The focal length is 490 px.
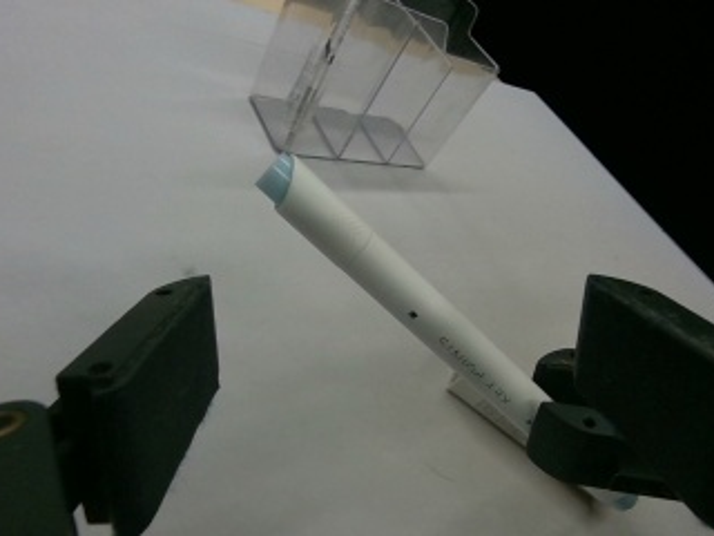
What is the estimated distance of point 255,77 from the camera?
0.33m

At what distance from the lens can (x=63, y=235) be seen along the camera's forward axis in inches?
7.26

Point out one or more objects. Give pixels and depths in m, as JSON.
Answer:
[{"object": "marker", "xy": [378, 262], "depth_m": 0.121}]

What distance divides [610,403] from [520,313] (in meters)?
0.23

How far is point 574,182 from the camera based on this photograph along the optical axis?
0.51m

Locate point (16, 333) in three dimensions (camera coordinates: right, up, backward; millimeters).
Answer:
(-109, -21, -154)

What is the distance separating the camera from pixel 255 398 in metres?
0.18

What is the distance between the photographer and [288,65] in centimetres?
26.9

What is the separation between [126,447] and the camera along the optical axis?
0.206 feet

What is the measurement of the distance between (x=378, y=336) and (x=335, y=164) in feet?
0.42

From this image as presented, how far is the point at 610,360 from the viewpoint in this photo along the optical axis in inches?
3.24

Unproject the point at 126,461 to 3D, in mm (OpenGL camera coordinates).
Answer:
(-30, -25, -63)

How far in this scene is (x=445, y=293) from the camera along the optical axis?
277 millimetres

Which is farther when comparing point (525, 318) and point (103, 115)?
point (525, 318)

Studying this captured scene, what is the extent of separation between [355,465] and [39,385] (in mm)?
110

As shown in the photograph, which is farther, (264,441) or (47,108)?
(47,108)

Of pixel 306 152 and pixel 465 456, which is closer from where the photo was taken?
pixel 465 456

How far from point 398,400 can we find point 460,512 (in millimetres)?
50
